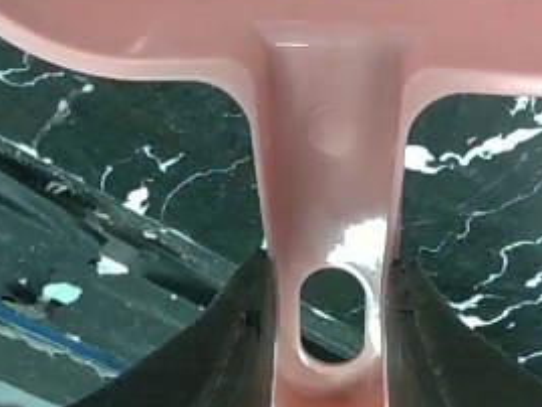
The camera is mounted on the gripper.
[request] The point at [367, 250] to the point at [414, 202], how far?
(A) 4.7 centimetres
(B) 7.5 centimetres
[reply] B
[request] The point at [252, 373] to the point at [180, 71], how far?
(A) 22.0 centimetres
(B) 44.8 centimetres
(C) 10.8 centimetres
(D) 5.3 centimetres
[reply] D
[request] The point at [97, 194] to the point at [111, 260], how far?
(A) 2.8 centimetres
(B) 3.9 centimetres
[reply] B
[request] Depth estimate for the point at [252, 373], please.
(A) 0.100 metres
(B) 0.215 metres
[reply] A
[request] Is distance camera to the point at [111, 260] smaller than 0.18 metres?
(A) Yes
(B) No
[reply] B
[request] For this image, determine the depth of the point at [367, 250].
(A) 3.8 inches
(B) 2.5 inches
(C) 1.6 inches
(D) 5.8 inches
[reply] D
